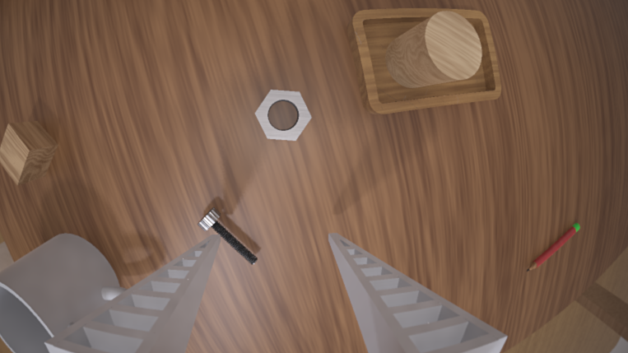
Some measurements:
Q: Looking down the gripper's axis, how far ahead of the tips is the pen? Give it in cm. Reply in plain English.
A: Measured along the approach axis, the fingertips are short of the pen by 0.8 cm.
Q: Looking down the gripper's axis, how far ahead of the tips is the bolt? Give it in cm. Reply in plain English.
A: Measured along the approach axis, the fingertips are short of the bolt by 0.9 cm.
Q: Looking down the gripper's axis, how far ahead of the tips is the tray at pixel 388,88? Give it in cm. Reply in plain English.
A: Measured along the approach axis, the fingertips are short of the tray by 1.2 cm.
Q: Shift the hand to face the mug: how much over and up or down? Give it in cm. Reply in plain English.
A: In its own frame, the gripper should go toward the mug by 12.9 cm to the left and 2.6 cm down.
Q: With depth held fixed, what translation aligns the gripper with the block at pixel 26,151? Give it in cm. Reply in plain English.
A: You point straight at the block at pixel 26,151 after moving 15.8 cm to the left and 5.3 cm up.
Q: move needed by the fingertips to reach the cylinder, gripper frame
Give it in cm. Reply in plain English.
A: To touch the cylinder, the robot must shift its gripper 6.9 cm to the right, 9.6 cm up and 3.7 cm back.
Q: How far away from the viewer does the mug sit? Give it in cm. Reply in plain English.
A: The camera is separated from the mug by 11.8 cm.
